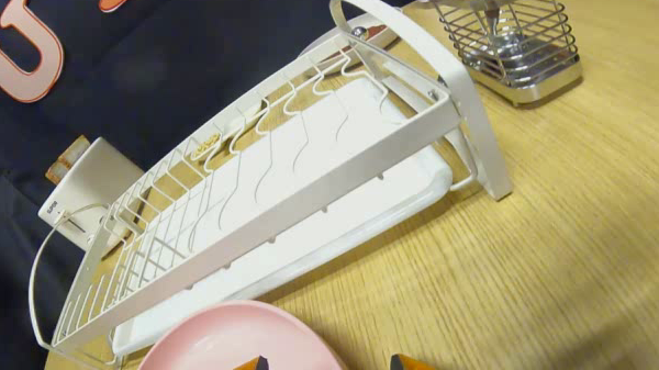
Tell which is farther away: the white dish rack at pixel (290, 170) or the surface at (226, 171). -> the surface at (226, 171)
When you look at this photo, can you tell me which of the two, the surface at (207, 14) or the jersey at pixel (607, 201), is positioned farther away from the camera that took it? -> I don't see the jersey anywhere in the frame.
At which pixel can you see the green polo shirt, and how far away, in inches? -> This image doesn't seem to have a green polo shirt in it.
Would the surface at (105, 219) be more than 6 in from the camera in this shot? Yes or no? -> yes
Looking at this photo, would you say the surface at (554, 354) is nearer to the camera than the surface at (446, 291)? Yes or no? -> yes
